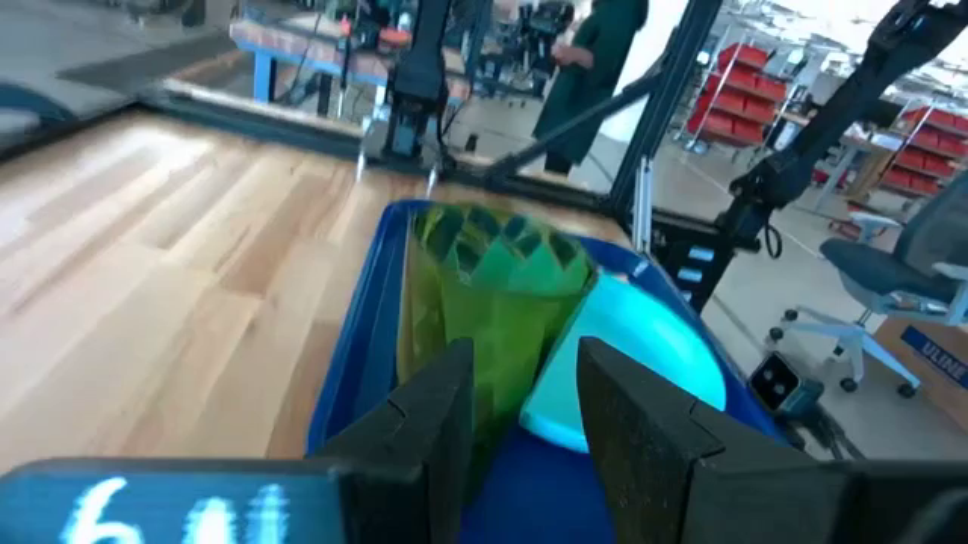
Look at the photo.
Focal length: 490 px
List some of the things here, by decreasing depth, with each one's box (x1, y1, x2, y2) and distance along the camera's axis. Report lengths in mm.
red storage bin: [703, 110, 734, 134]; 5557 mm
red storage bin: [734, 119, 762, 144]; 5514 mm
red storage bin: [715, 88, 746, 113]; 5410 mm
metal shelving rack: [676, 32, 779, 148]; 5389 mm
red storage bin: [746, 97, 774, 124]; 5377 mm
red storage bin: [705, 71, 758, 92]; 5301 mm
red storage bin: [756, 77, 786, 101]; 5252 mm
red storage bin: [718, 44, 768, 71]; 5178 mm
red storage bin: [882, 168, 911, 189]; 4901 mm
red storage bin: [909, 172, 938, 195]; 4870 mm
red storage bin: [895, 148, 927, 169]; 4787 mm
red storage bin: [924, 154, 954, 177]; 4774 mm
red storage bin: [912, 127, 942, 150]; 4694 mm
red storage bin: [903, 107, 957, 130]; 4607 mm
cardboard box: [874, 317, 968, 431]; 2564 mm
gray office chair: [770, 172, 968, 397]; 2255 mm
light blue plate: [520, 274, 726, 453]; 507 mm
blue plastic tray: [307, 201, 783, 544]; 310 mm

